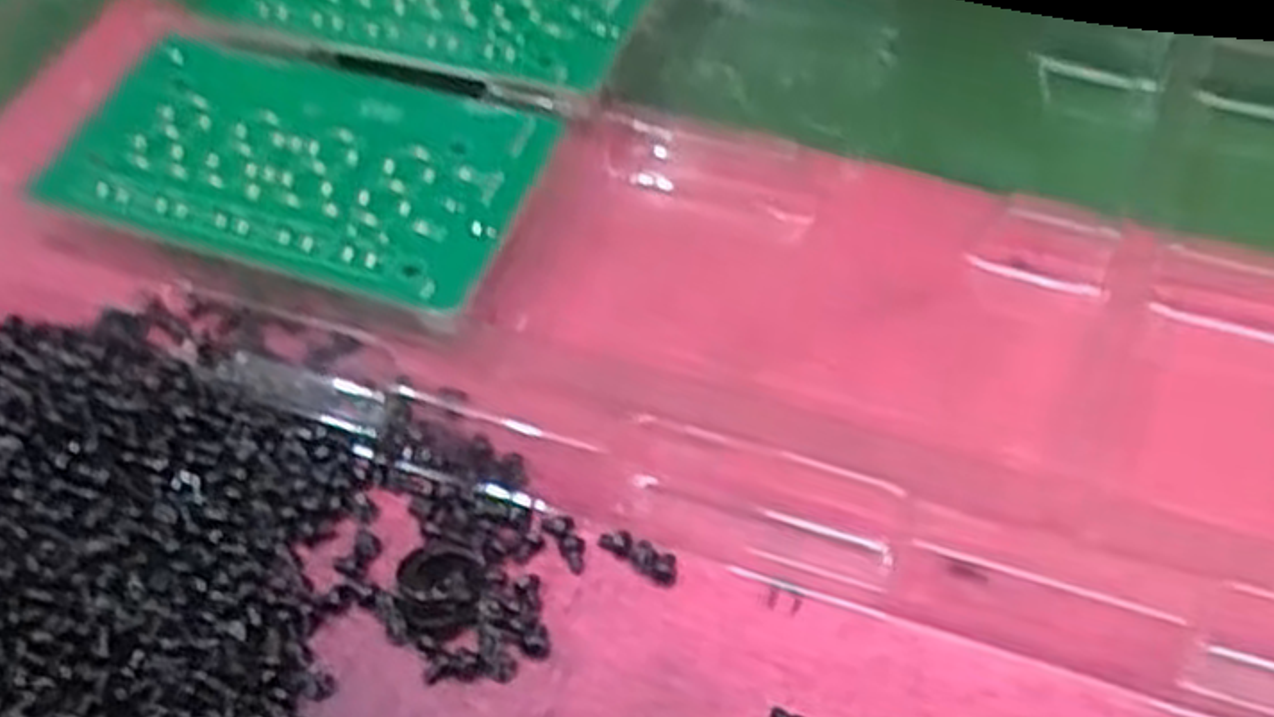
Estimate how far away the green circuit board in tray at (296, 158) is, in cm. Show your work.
Edges: (83, 122), (514, 221)
Physical size ≈ 9.6 cm
Apparent size = √((514 − 83)² + (221 − 122)²) = 442 px
Focal length ≈ 1420 px
Distance from the camera = focal length × physical size / apparent size = 1420 × 9.6 / 442 = 30.8 cm
